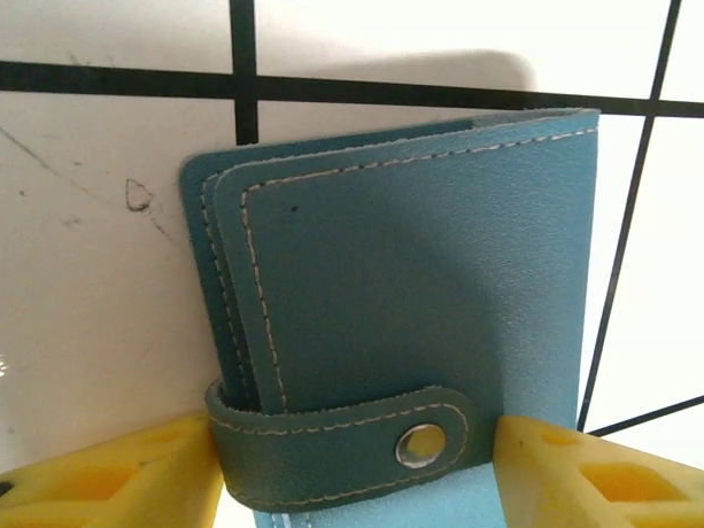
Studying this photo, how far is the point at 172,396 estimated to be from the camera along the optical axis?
0.087 m

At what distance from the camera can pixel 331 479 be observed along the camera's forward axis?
0.247 ft

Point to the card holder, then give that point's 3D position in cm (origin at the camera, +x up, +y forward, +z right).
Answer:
(414, 281), at (-0.3, 7.4, 1.0)

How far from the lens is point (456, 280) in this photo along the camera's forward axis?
77 mm

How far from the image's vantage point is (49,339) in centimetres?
7.5

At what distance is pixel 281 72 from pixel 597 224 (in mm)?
89

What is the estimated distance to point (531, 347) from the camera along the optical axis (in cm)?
8.9

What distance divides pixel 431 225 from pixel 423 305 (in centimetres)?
1.4

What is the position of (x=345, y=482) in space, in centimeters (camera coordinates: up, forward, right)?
(-3.7, 7.6, -0.1)

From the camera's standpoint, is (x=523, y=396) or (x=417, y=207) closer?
(x=417, y=207)

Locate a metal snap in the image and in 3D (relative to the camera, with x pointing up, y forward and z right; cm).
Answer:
[419,444], at (-3.2, 7.9, 1.2)

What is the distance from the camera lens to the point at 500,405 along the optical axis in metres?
0.090

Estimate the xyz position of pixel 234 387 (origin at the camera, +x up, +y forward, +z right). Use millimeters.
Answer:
(-23, 83, -21)

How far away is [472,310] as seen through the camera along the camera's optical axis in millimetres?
80

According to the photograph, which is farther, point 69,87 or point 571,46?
point 571,46

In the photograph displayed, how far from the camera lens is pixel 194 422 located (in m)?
0.084

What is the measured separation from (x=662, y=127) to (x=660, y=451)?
12.0 cm

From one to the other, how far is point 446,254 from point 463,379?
2.6 centimetres

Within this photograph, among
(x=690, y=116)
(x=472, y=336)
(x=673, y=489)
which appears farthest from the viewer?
(x=690, y=116)
